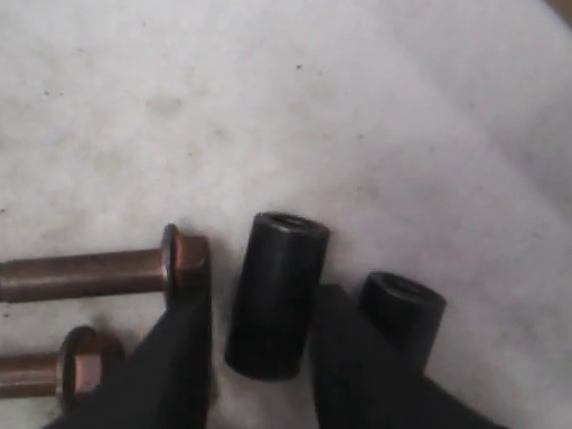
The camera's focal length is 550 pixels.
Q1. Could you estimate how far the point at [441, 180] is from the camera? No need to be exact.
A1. I'd estimate 13 centimetres.

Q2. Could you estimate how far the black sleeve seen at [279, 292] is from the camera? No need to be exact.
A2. I'd estimate 12 centimetres.

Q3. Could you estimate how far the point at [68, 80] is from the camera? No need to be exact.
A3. I'd estimate 12 centimetres.

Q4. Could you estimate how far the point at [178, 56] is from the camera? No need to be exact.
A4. I'd estimate 12 centimetres.

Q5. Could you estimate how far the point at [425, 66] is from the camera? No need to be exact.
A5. I'd estimate 12 centimetres.

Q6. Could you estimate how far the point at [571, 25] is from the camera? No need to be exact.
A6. I'd estimate 12 centimetres.

